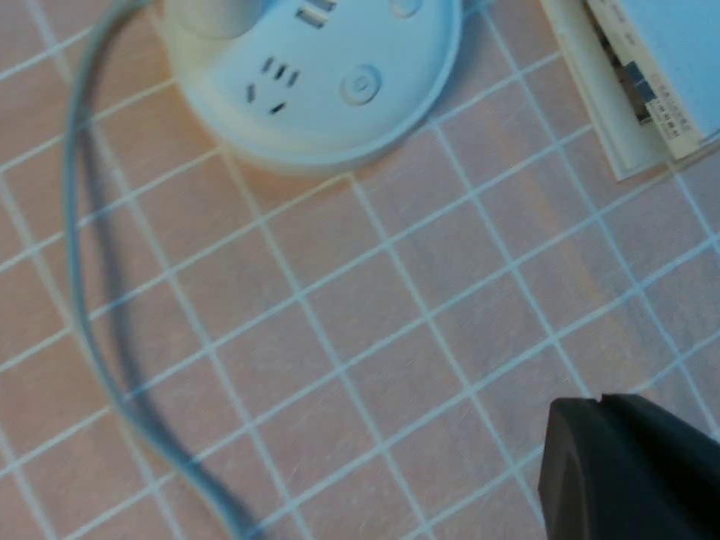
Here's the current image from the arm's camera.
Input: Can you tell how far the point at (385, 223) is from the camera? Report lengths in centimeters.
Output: 32.2cm
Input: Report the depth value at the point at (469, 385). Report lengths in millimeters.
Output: 318mm
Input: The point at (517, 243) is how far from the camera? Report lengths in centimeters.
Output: 32.8cm
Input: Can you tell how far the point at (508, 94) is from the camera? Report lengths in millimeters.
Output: 336mm
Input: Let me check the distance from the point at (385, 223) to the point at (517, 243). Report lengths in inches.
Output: 2.5in
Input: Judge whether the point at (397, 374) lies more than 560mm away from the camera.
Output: no
